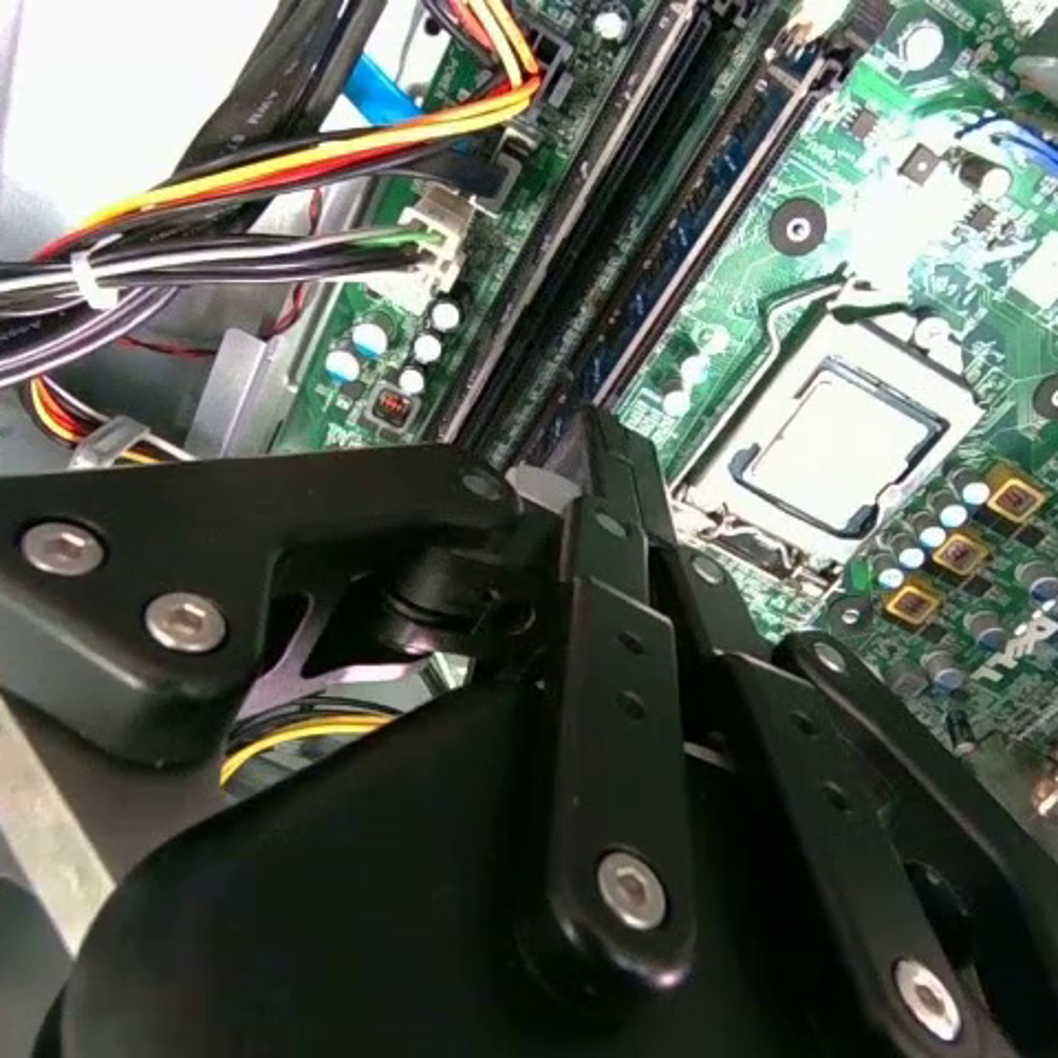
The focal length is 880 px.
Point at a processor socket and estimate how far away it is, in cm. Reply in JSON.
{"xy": [854, 417], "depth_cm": 20.0}
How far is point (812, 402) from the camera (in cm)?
19.9
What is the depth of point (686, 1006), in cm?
6.5
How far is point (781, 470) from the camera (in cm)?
20.9
